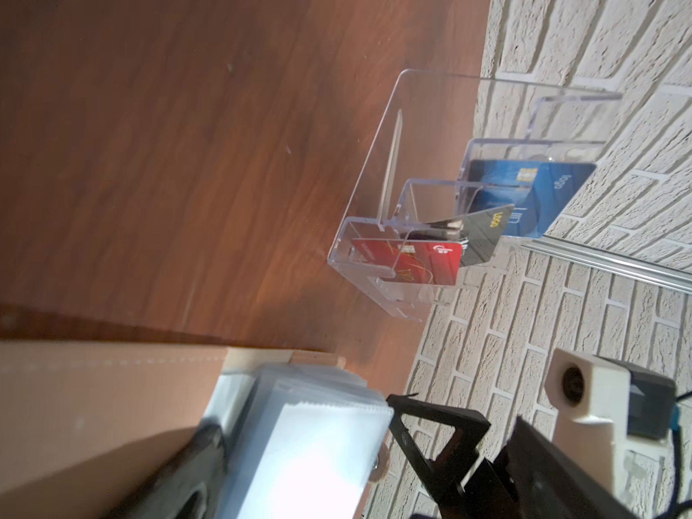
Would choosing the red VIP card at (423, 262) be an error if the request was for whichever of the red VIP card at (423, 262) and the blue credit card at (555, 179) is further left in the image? no
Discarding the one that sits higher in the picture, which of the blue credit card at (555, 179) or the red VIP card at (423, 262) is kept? the red VIP card
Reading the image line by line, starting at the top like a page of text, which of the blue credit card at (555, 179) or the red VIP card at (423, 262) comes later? the red VIP card
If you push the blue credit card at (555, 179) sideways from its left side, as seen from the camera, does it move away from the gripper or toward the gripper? away from the gripper
